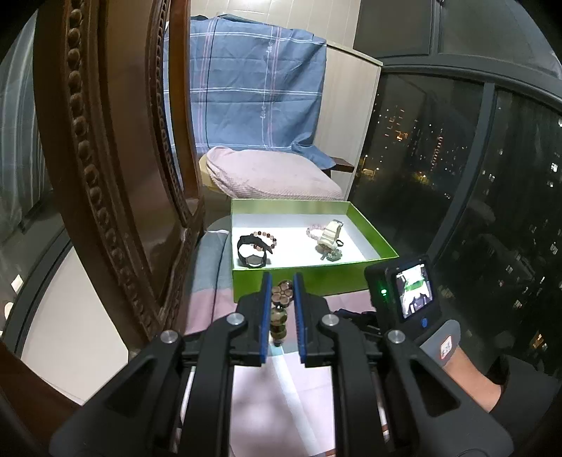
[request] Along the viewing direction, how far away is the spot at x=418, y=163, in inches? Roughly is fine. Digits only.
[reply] 34
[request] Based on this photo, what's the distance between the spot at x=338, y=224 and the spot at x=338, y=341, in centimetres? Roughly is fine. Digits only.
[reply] 37
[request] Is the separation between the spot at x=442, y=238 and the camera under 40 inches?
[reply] Yes.
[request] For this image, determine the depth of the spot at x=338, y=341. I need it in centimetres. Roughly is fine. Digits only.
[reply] 6
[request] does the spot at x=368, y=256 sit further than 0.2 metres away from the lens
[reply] Yes.
